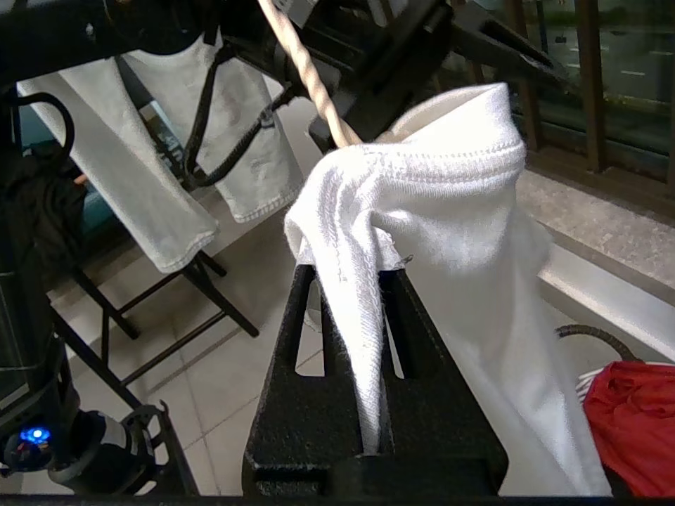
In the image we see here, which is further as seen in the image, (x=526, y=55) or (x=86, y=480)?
(x=86, y=480)

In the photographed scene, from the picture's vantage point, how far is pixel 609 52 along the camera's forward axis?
25.88 inches

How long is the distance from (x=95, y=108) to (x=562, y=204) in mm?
835

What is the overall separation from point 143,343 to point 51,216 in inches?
29.37

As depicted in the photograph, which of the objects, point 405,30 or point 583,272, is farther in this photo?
point 583,272

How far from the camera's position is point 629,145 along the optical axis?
73.7 cm

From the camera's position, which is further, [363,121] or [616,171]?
[616,171]

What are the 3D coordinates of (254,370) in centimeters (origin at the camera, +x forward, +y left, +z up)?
(128.1, 23.7, -33.2)

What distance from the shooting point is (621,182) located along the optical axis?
744mm

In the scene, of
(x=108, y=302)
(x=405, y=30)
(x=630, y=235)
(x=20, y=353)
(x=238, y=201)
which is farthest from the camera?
(x=108, y=302)

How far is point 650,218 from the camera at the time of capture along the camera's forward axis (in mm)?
737

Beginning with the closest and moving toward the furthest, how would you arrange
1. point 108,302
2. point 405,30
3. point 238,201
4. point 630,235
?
point 405,30
point 630,235
point 238,201
point 108,302

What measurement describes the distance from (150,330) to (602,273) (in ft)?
4.604

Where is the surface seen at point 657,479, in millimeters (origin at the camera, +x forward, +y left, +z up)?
(444, -298, -212)

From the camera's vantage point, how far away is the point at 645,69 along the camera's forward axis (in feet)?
2.088

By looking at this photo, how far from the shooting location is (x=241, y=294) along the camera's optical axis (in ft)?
5.086

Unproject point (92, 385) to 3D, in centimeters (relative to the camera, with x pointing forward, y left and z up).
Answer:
(154.1, 86.4, -46.6)

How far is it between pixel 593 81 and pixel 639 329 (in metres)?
0.418

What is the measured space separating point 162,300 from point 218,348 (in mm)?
453

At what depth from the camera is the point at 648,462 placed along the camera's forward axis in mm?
453

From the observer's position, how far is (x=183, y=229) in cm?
94.9

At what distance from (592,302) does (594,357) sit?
0.337 feet

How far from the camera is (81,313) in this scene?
1521 millimetres
